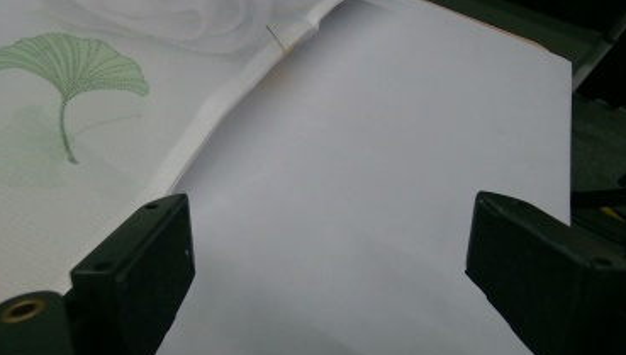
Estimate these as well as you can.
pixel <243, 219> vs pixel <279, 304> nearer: pixel <279, 304>
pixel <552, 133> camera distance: 10.4 in
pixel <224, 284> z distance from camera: 5.2 in
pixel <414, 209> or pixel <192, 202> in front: pixel <192, 202>
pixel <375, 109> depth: 9.2 in
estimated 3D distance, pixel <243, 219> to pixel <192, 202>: 0.9 in
